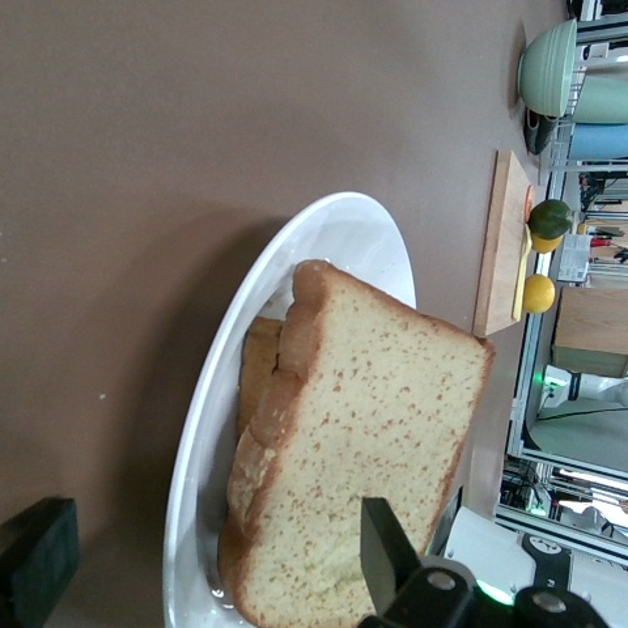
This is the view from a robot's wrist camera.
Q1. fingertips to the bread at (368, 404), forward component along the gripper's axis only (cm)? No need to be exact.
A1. 3 centimeters.

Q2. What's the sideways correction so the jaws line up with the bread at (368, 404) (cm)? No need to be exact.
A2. 6 centimeters to the right.

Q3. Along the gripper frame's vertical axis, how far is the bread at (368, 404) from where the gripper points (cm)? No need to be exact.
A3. 3 centimeters up.

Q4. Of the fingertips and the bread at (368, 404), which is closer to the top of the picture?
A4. The bread at (368, 404).

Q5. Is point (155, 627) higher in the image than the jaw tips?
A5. No.

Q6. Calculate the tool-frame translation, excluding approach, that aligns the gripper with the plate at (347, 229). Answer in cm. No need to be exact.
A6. 5 centimeters to the right; 10 centimeters up.

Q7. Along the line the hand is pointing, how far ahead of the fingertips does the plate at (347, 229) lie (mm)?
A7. 62 millimeters.

